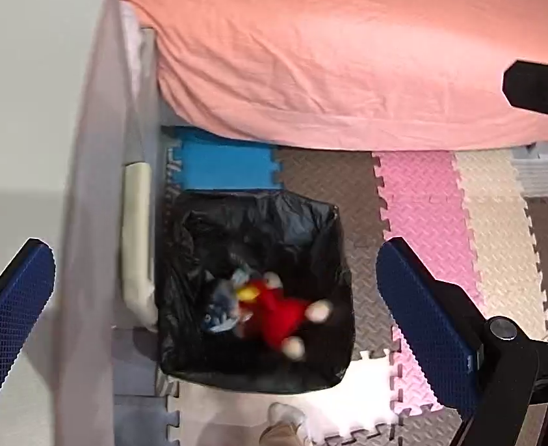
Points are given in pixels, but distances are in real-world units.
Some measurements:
**Question:** Tell me how far it is between the point at (428,107) and the point at (228,352). Answer in a sentence.
**Answer:** I'd say 724 millimetres.

**Question:** For this image, determine the depth of the point at (537,274). Tell me briefly.
**Answer:** About 1095 millimetres.

**Question:** If I drew a straight line from the point at (34,187) to the point at (90,14), how long would it be? Tell me briefly.
**Answer:** Estimated: 131 millimetres.

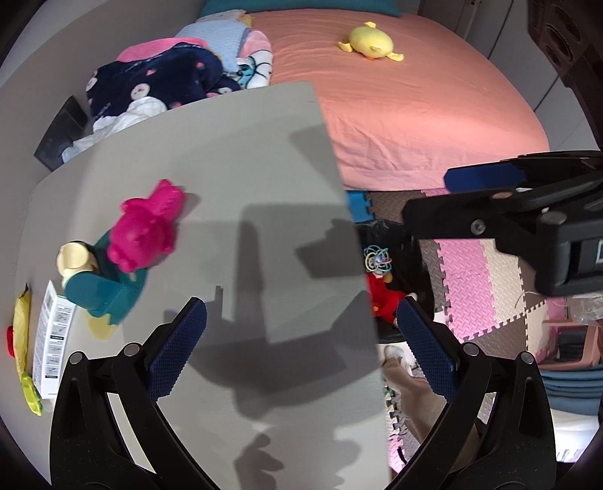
**Question:** Tell me how far it is between the point at (305,423) and the point at (423,337). Answer in a sentence.
**Answer:** I'd say 91 millimetres.

**Question:** For this image, determine the depth of the point at (279,262). Tell me briefly.
**Answer:** About 143 millimetres.

**Question:** If I drew a straight line from the point at (279,262) to the point at (347,88), how long would it be? Tell me briefly.
**Answer:** Estimated: 686 millimetres.

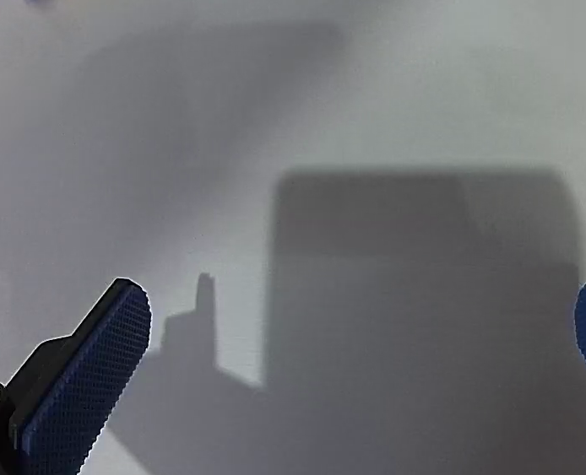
**Question:** Tell me how far it is between the point at (480,182) and the point at (549,109). Answer in a sentence.
**Answer:** I'd say 39 millimetres.

**Question:** For this image, determine the depth of the point at (305,72). Tell me briefly.
**Answer:** About 176 millimetres.

**Question:** If I drew a straight line from the point at (109,272) to the point at (280,71), how long would it be? Tell me briefly.
**Answer:** Estimated: 92 millimetres.

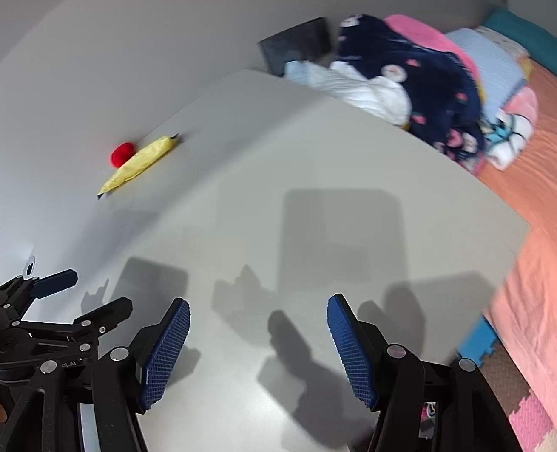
**Question:** Tell me how far it is between the point at (167,25) and the point at (103,371). Answer in a sentence.
**Answer:** I'd say 451 millimetres.

**Question:** For this image, determine the depth of the point at (248,402). Tell me briefly.
**Answer:** About 153 millimetres.

**Question:** If I drew a straight line from the point at (95,367) to the point at (248,402), how long would it be? Tell me briefly.
**Answer:** Estimated: 132 millimetres.

